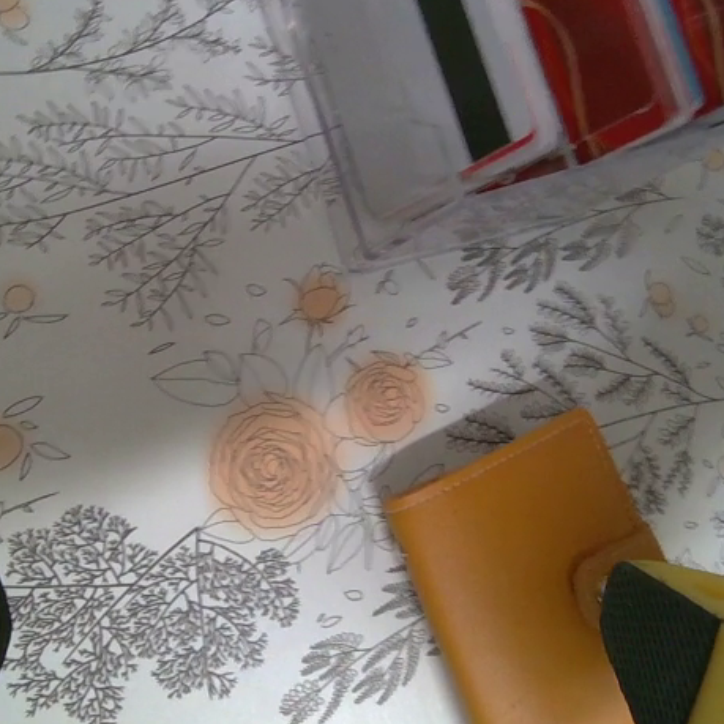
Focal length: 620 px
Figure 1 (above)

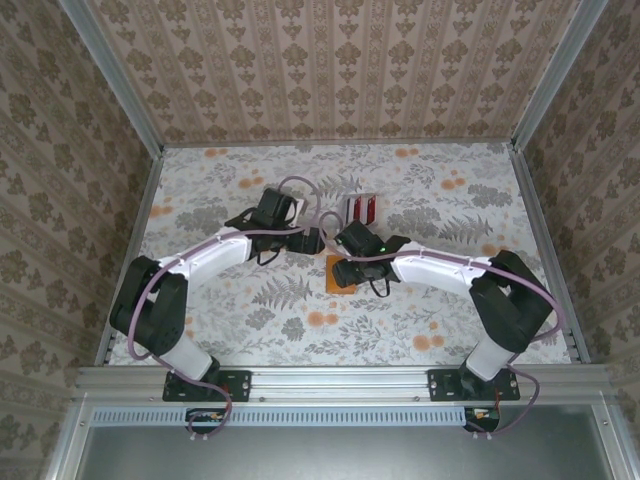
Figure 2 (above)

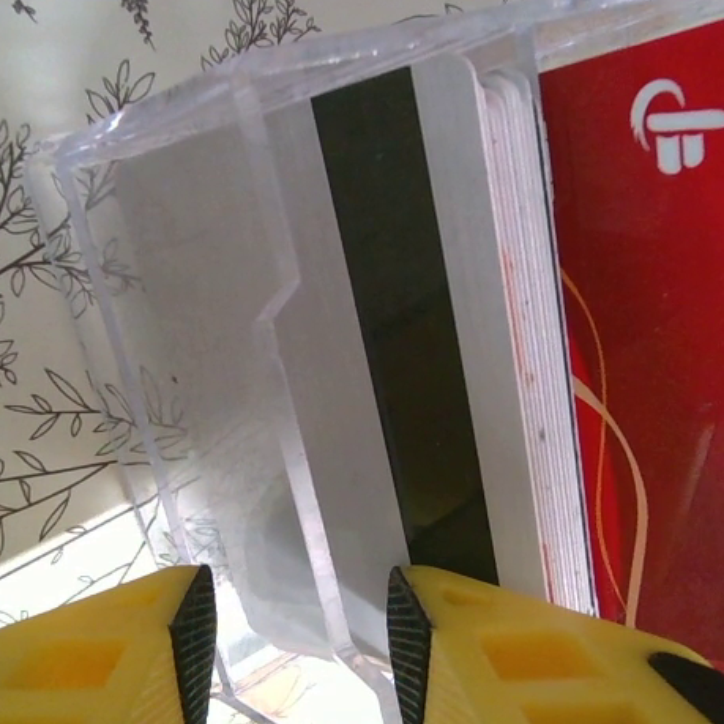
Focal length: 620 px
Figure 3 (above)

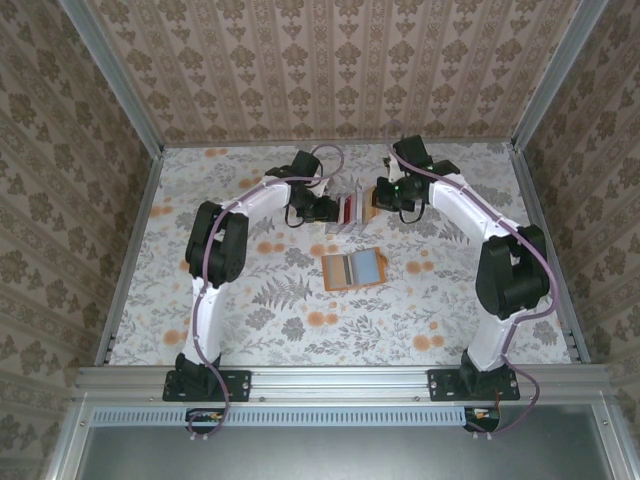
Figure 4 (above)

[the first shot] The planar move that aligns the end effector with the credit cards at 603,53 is 3 in to the right and 3 in up.
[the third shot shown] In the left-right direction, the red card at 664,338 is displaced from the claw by 2 in to the right.
